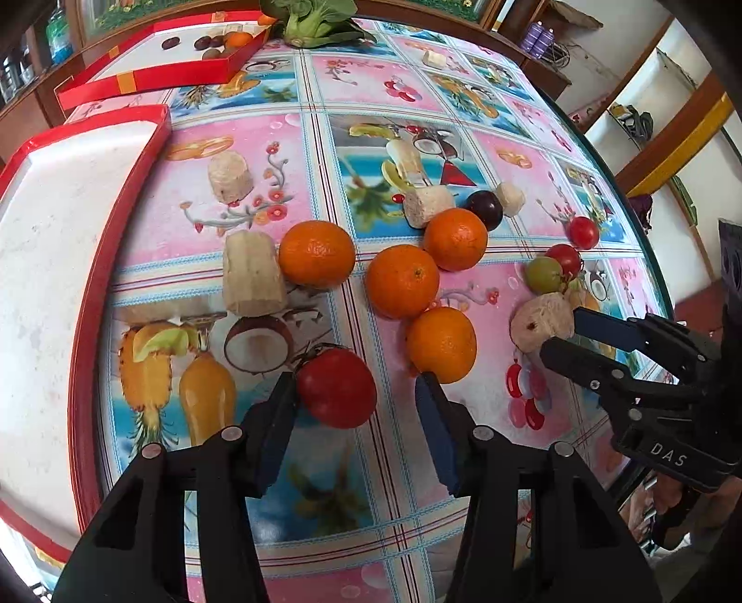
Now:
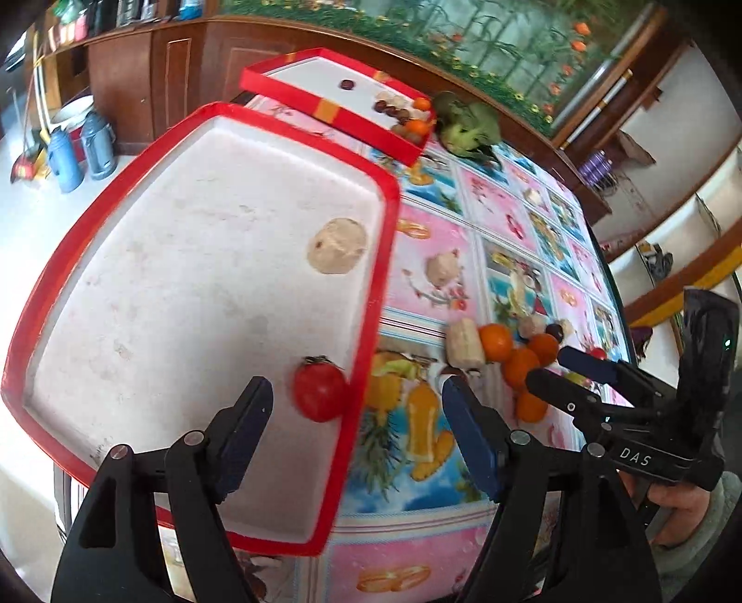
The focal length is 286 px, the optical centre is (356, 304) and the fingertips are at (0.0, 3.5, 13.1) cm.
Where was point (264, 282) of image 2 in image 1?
[39, 293]
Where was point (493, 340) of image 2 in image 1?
[295, 250]
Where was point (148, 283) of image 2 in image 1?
out of view
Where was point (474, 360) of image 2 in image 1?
[247, 302]
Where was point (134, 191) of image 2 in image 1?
out of view
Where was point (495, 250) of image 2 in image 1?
[354, 122]
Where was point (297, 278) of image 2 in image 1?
[62, 274]
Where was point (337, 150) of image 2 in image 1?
[116, 115]
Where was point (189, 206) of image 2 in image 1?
[5, 252]
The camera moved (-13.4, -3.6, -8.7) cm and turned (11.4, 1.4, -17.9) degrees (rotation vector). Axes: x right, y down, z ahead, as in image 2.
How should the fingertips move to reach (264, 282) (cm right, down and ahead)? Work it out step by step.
Same point in image 1: (39, 293)
Lens distortion: too large to triangulate
Estimated depth ≈ 18.1 cm
Right of the camera ≈ -6.1 cm
Down from the camera ≈ -1.4 cm
From the fingertips = (right, down, depth) - fingertips = (-6.1, -1.4, 18.1) - (0.0, 3.5, 13.1) = (-6.1, -4.9, 5.0) cm
Between the fingers? no
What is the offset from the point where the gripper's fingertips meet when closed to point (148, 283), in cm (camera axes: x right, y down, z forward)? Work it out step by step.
Same point in image 1: out of view, so can't triangulate
Estimated depth ≈ 14.5 cm
Right of the camera ≈ -13.1 cm
Down from the camera ≈ -1.3 cm
From the fingertips = (right, down, depth) - fingertips = (-13.1, -1.3, 14.5) - (0.0, 3.5, 13.1) = (-13.1, -4.8, 1.4) cm
Between the fingers? no
